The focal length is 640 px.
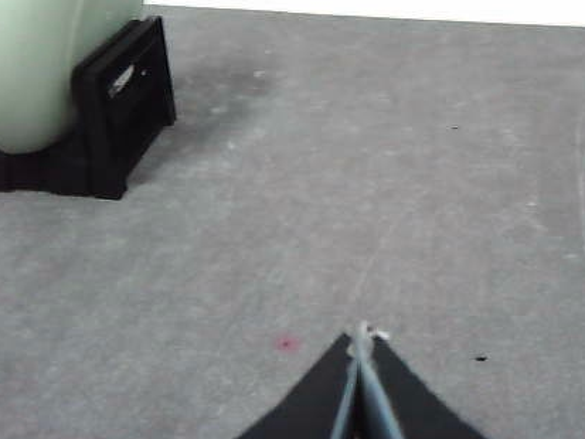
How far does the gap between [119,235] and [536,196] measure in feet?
0.829

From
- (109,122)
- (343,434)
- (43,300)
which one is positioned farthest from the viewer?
(109,122)

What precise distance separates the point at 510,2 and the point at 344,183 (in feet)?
1.296

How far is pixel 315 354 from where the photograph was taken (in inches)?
11.35

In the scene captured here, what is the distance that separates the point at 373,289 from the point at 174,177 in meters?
0.167

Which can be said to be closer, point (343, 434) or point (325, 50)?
point (343, 434)

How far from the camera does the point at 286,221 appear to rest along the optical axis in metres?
0.378

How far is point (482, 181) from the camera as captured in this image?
41.1 centimetres

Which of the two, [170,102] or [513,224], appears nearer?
[513,224]

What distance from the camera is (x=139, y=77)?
1.414ft

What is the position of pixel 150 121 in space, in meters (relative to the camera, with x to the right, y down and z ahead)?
(-0.098, -0.069, 0.461)

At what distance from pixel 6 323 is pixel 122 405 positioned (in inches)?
3.21

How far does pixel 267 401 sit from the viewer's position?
26.8 centimetres

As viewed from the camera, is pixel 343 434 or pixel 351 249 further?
pixel 351 249

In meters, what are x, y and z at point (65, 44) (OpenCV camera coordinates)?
(-0.117, -0.091, 0.350)

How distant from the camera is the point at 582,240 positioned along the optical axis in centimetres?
35.1

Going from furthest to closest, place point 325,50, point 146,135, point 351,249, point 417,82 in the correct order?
point 325,50
point 417,82
point 146,135
point 351,249

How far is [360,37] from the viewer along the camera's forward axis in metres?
0.659

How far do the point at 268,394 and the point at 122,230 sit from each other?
0.495 feet

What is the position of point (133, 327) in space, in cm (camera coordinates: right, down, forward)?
(-7.3, 5.0, 30.7)

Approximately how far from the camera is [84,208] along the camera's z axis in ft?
1.298

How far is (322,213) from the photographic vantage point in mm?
385

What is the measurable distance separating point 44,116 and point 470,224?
0.248 metres
